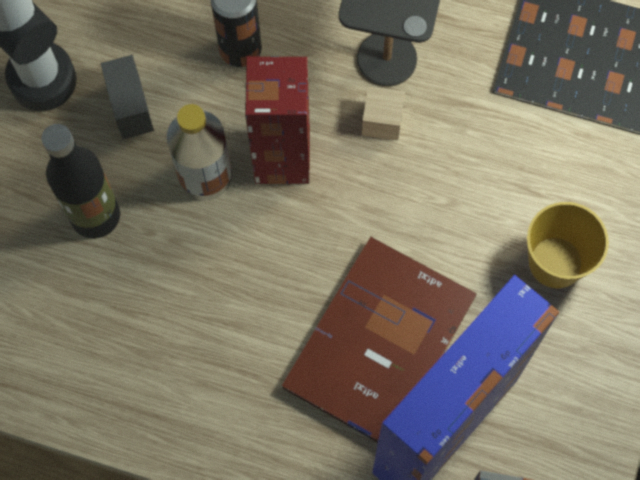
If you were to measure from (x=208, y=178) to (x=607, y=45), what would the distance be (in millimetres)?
522

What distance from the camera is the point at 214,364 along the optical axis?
1.482 m

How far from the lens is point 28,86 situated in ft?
5.111

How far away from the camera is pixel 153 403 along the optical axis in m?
1.468

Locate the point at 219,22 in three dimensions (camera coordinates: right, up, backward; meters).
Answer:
(-0.116, 0.251, -1.502)

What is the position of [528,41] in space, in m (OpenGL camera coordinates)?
(0.256, 0.244, -1.601)

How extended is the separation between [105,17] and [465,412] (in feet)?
2.448

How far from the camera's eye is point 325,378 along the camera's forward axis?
1.459m

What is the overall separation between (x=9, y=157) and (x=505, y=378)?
68.4cm

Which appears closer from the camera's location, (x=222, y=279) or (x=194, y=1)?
(x=222, y=279)

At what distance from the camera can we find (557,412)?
57.52 inches

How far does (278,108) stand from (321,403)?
33.4 cm

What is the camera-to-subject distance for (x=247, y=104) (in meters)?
1.367

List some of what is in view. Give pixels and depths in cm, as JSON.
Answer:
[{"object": "bottle", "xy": [79, 184], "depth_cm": 138.9}, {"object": "cup", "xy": [565, 244], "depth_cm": 152.1}]

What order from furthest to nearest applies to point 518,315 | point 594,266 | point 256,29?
1. point 256,29
2. point 594,266
3. point 518,315

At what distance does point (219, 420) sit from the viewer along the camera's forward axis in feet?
4.793

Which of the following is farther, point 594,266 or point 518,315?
point 594,266

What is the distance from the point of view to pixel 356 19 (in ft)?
4.694
